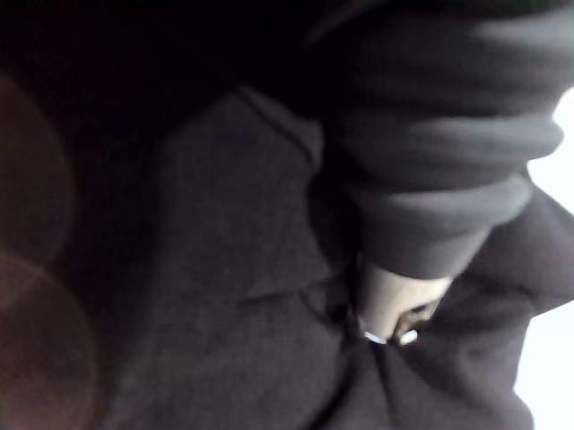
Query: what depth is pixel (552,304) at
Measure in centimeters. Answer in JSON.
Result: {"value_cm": 11.2}
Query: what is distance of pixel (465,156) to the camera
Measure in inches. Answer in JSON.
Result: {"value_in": 2.5}
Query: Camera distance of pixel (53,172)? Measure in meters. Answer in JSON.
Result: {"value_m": 0.099}
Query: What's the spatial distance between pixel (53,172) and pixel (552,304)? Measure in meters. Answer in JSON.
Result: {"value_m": 0.203}
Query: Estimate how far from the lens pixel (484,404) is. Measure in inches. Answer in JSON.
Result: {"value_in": 4.0}
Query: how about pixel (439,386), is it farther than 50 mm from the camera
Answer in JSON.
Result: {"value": true}
